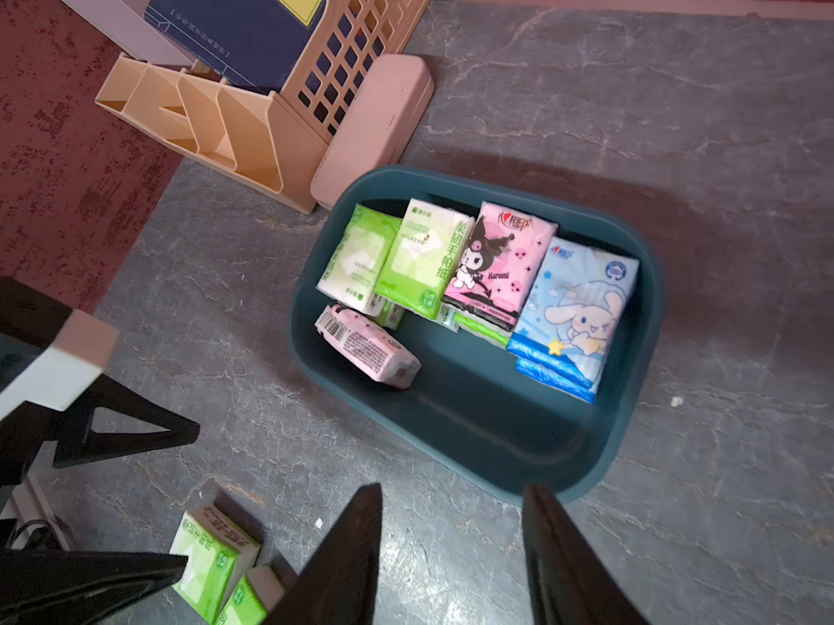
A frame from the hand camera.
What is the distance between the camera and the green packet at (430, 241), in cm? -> 25.1
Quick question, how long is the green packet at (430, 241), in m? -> 0.072
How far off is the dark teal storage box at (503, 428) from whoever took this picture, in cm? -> 25.5
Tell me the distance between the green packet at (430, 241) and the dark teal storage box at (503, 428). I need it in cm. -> 13.7
